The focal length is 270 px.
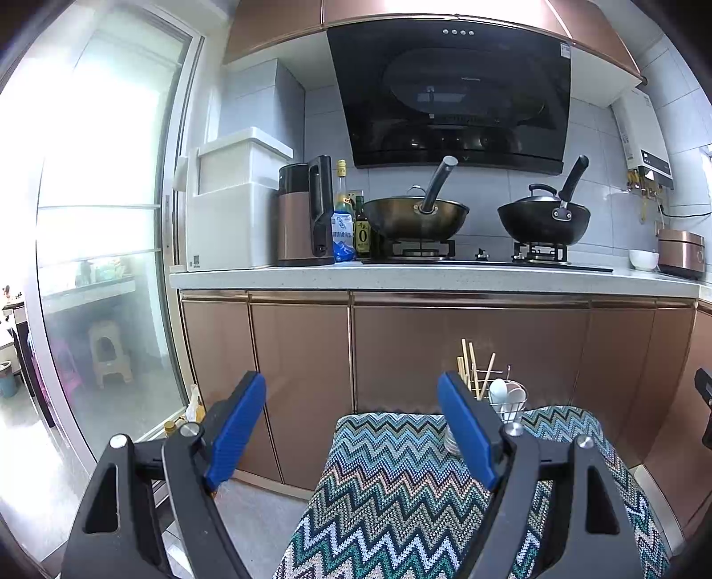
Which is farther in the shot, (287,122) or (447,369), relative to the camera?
(287,122)

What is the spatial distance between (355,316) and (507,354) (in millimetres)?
346

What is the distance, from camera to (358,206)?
1.015 meters

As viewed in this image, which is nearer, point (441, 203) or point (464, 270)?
point (464, 270)

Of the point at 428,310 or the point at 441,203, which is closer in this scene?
the point at 428,310

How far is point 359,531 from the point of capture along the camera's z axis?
291mm

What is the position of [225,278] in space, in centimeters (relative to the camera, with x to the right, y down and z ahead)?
(-31.9, -5.5, 63.6)

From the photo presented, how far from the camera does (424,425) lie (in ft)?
1.784

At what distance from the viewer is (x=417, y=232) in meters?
0.734

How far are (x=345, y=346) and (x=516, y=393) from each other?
0.370 meters

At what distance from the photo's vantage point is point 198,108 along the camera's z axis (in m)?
0.765

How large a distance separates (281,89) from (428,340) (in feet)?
3.369

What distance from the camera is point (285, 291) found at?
0.610 meters

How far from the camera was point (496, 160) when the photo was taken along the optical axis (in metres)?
0.871

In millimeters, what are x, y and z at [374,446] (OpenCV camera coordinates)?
(42, 290, 485)

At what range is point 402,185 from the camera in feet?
3.410

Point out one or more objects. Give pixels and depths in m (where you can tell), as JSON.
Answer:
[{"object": "glass door", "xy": [103, 250]}, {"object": "white counter", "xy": [423, 276], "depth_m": 0.526}, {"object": "chopsticks", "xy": [472, 365], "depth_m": 0.472}]

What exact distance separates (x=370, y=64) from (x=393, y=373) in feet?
3.140
